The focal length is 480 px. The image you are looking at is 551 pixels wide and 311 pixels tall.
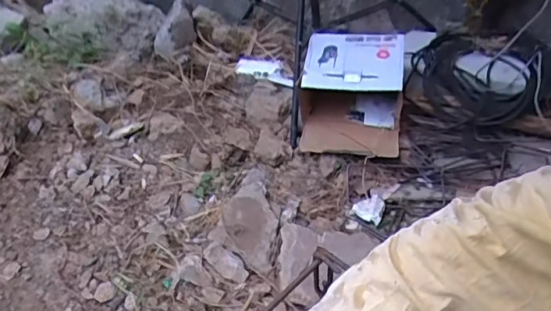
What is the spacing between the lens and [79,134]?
111.3 centimetres

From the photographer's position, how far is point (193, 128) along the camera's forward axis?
1119 millimetres

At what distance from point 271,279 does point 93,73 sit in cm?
75.7

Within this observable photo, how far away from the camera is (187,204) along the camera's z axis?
0.996 m

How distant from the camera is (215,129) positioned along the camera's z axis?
44.66 inches

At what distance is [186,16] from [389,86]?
630 millimetres

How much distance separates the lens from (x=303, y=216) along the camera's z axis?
939mm

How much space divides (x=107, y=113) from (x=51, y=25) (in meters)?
0.519

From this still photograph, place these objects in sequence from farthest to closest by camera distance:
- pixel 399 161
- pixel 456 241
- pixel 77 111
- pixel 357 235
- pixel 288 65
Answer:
pixel 288 65, pixel 77 111, pixel 399 161, pixel 357 235, pixel 456 241

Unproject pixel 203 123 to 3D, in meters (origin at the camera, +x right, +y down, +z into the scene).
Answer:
(-0.170, -0.076, 1.137)

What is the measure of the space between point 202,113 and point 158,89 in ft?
0.486

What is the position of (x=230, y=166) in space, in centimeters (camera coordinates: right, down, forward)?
(-9.7, 2.5, 105.1)

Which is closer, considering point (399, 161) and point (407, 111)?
point (399, 161)

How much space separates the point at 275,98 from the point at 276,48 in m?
0.265

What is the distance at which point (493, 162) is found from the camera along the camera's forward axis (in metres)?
1.047

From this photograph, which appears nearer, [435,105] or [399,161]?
[399,161]

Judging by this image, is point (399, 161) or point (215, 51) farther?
point (215, 51)

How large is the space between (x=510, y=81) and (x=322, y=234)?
0.676 m

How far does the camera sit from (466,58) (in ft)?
4.239

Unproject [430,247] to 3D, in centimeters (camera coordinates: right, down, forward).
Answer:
(10.1, 6.0, 31.5)

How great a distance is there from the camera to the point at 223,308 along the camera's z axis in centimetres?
82.6

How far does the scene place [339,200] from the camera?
3.248 feet

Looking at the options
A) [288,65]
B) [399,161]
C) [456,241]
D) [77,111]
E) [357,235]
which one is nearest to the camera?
[456,241]
